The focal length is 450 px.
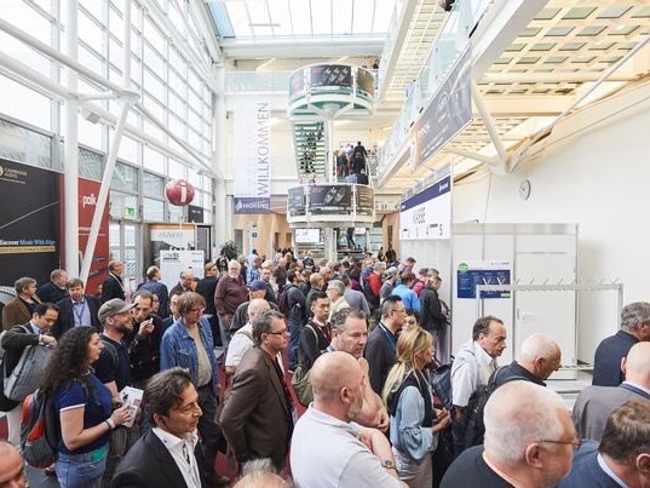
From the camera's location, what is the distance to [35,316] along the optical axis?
3.82m

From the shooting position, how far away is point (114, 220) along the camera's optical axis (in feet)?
39.1

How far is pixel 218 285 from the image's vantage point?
666 cm

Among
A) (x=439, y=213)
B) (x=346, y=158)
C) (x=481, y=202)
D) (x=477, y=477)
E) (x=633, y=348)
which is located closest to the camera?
(x=477, y=477)

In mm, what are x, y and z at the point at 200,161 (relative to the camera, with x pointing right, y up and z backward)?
(-4430, 2923, -16015)

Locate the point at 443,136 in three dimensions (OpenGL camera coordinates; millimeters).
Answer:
(1452, 1320, -5559)

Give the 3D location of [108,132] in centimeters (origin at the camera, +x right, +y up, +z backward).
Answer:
(-565, 290, -1174)

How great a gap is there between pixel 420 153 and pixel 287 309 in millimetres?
3414

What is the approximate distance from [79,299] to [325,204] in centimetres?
943

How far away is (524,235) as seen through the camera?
6.71 meters

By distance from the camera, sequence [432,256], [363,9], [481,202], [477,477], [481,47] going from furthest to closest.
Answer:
[363,9]
[481,202]
[432,256]
[481,47]
[477,477]

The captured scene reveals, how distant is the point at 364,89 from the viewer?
1505 centimetres

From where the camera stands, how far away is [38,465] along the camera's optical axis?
231 centimetres

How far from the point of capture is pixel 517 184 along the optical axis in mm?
9702

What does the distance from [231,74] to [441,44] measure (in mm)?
18029

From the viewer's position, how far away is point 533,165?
8.88 meters

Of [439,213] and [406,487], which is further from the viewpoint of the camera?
[439,213]

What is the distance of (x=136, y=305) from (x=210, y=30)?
19987 millimetres

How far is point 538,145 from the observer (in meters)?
8.47

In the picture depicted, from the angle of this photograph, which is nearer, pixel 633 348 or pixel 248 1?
pixel 633 348

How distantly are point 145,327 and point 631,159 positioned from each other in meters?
6.31

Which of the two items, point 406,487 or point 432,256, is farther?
point 432,256

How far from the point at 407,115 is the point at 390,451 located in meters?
9.24
